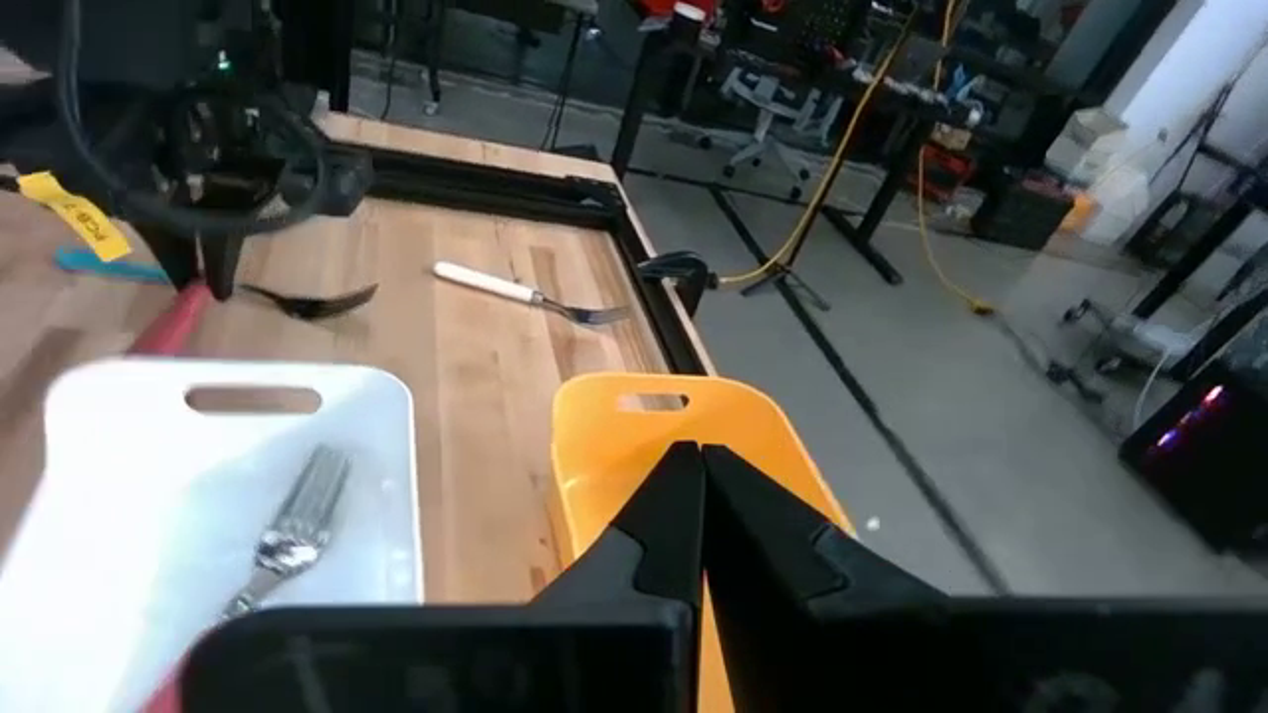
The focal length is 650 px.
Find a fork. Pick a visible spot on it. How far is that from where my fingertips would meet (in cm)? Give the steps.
Where the fingertips would meet: at (708, 468), depth: about 10.9 cm
Fork: at (288, 547), depth: about 30.4 cm
Forward = object depth - fingertip depth = 30.4 - 10.9 = 19.5 cm
Right of the fingertips: about -18.1 cm
Down from the fingertips: about 7.2 cm
Straight-line distance = sqrt(forward^2 + right^2 + down^2) = sqrt(19.5^2 + (-18.1)^2 + 7.2^2) = 27.6 cm
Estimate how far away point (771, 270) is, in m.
2.794
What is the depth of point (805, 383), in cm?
221.8
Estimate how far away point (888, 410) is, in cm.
224.4
